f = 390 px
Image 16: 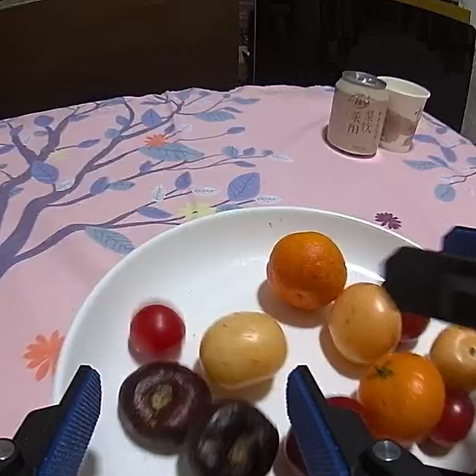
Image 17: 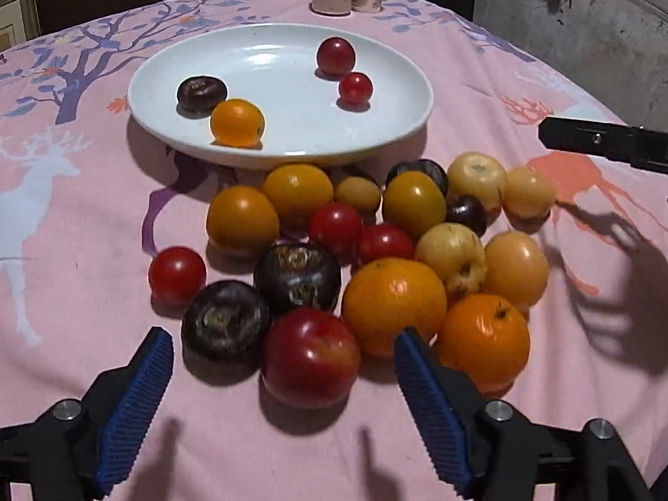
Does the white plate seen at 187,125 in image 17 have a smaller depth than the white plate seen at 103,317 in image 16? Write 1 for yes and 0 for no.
0
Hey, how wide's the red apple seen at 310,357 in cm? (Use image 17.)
3.7cm.
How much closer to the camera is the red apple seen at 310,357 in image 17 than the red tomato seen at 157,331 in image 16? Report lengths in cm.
5.7cm.
